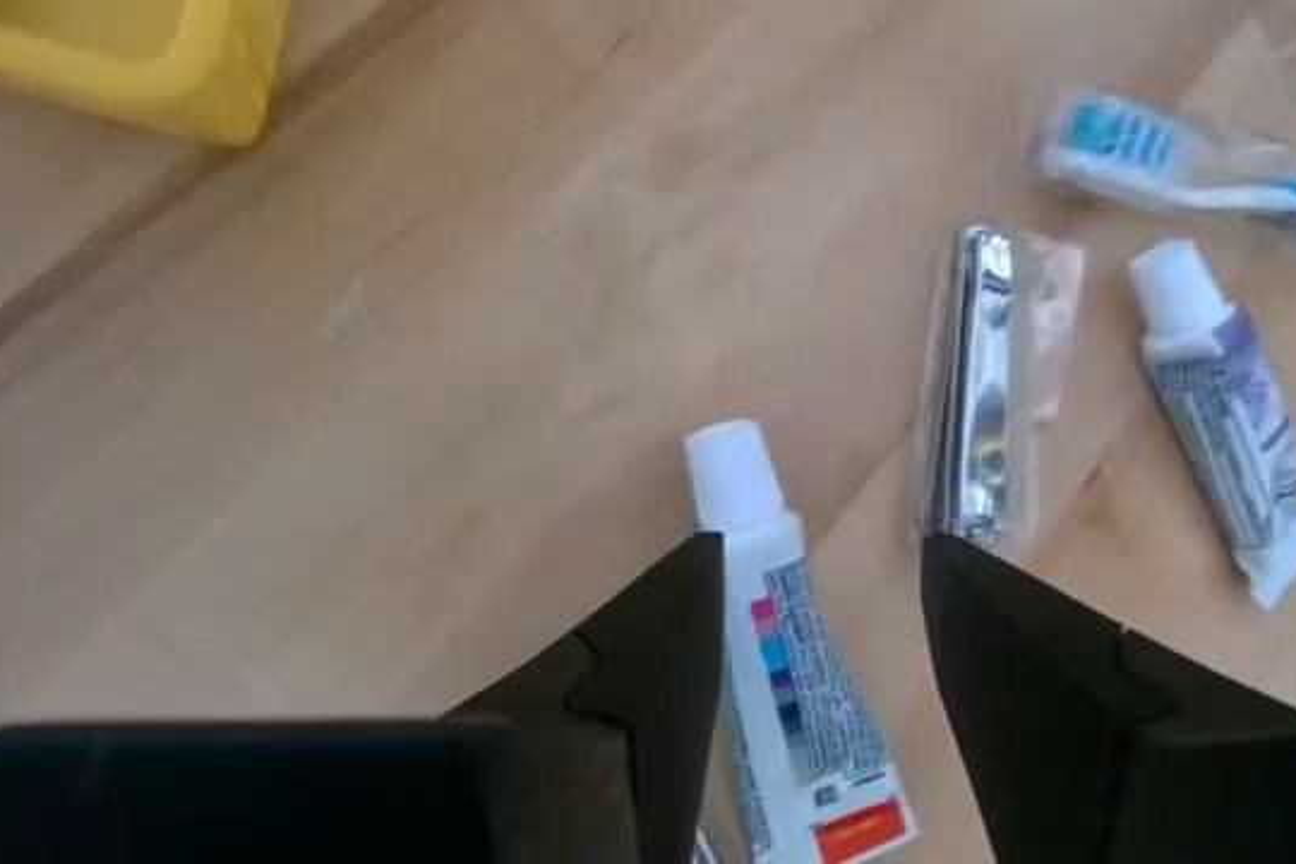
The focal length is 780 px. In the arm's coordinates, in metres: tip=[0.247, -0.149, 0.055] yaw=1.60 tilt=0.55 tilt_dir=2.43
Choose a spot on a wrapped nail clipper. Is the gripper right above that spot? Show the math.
Wrapped nail clipper: at (973, 382)
Where the gripper would land: (734, 551)
Error right in the picture ≈ 0.059 m
Error up in the picture ≈ 0.035 m
Picture right, in the arm's axes = (cos(yaw), sin(yaw)) = (cos(1.60), sin(1.60)) = (-0.029, 1.000)
Picture up, in the arm's axes = (-sin(yaw), cos(yaw)) = (-1.000, -0.029)
Move = error right × picture right + error up × picture up = 0.059 × (-0.029, 1.000) + 0.035 × (-1.000, -0.029) = (-0.037, 0.058) m
Target = tip + move = (0.247, -0.149) + (-0.037, 0.058) = (0.210, -0.091) m
Distance to move = √((-0.037)² + 0.058²) = 0.069 m
Lined up (within 0.02 m)? 0.069 ≥ 0.02, so no
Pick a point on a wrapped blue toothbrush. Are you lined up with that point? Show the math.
Wrapped blue toothbrush: at (1244, 178)
Where the gripper would land: (734, 551)
Error right in the picture ≈ 0.153 m
Error up in the picture ≈ 0.097 m
Picture right, in the arm's axes = (cos(yaw), sin(yaw)) = (cos(1.60), sin(1.60)) = (-0.029, 1.000)
Picture up, in the arm's axes = (-sin(yaw), cos(yaw)) = (-1.000, -0.029)
Move = error right × picture right + error up × picture up = 0.153 × (-0.029, 1.000) + 0.097 × (-1.000, -0.029) = (-0.101, 0.150) m
Target = tip + move = (0.247, -0.149) + (-0.101, 0.150) = (0.146, 0.001) m
Distance to move = √((-0.101)² + 0.150²) = 0.181 m
Lined up (within 0.02 m)? 0.181 ≥ 0.02, so no
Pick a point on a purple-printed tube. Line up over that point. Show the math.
Purple-printed tube: at (1220, 421)
Where the gripper would land: (734, 551)
Error right in the picture ≈ 0.127 m
Error up in the picture ≈ 0.027 m
Picture right, in the arm's axes = (cos(yaw), sin(yaw)) = (cos(1.60), sin(1.60)) = (-0.029, 1.000)
Picture up, in the arm's axes = (-sin(yaw), cos(yaw)) = (-1.000, -0.029)
Move = error right × picture right + error up × picture up = 0.127 × (-0.029, 1.000) + 0.027 × (-1.000, -0.029) = (-0.031, 0.126) m
Target = tip + move = (0.247, -0.149) + (-0.031, 0.126) = (0.216, -0.023) m
Distance to move = √((-0.031)² + 0.126²) = 0.130 m
Already lined up (within 0.02 m)? 0.130 ≥ 0.02, so no
